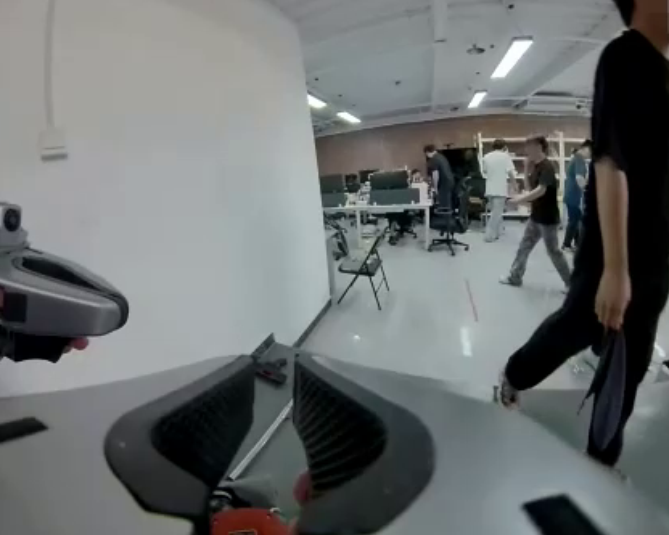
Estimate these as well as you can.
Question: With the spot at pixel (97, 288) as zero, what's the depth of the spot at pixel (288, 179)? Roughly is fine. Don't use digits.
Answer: One hundred sixty centimetres

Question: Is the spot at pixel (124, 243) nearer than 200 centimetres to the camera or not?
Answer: Yes

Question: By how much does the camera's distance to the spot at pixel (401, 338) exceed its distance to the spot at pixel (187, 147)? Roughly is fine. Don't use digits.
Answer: One hundred twenty-seven centimetres

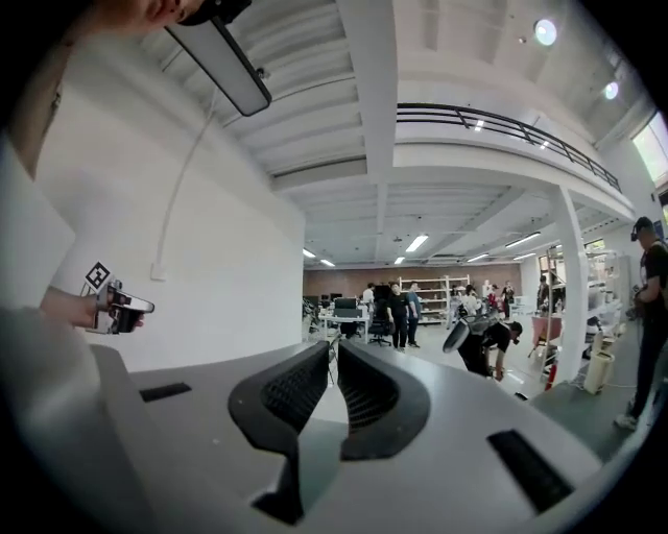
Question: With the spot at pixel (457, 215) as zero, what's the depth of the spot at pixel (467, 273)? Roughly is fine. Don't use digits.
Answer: One hundred ninety-six centimetres

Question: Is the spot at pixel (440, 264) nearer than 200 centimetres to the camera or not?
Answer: No

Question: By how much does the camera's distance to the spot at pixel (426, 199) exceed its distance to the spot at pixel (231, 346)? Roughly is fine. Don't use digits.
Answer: One hundred nine centimetres

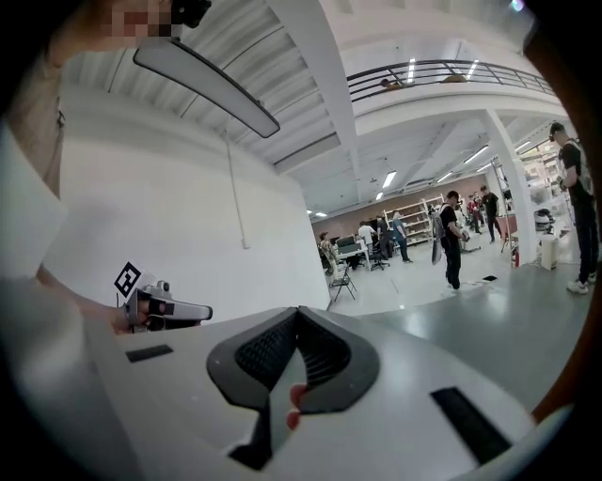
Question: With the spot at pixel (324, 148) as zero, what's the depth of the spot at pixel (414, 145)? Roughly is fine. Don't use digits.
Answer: Forty-one centimetres

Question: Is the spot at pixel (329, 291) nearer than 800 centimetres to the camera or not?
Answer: Yes

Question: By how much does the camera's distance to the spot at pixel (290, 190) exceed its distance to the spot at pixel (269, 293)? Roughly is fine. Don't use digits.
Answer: One hundred twenty centimetres

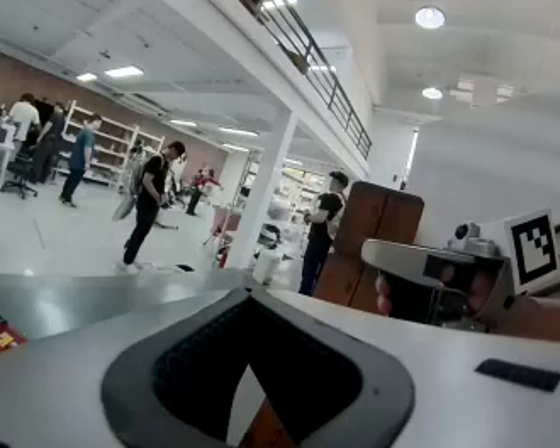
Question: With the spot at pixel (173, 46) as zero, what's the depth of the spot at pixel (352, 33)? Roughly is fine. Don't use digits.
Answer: One hundred eighty-nine centimetres

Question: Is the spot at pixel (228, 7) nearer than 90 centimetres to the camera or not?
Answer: No

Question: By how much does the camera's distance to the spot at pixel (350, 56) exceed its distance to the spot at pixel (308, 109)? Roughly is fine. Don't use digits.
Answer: One hundred forty centimetres

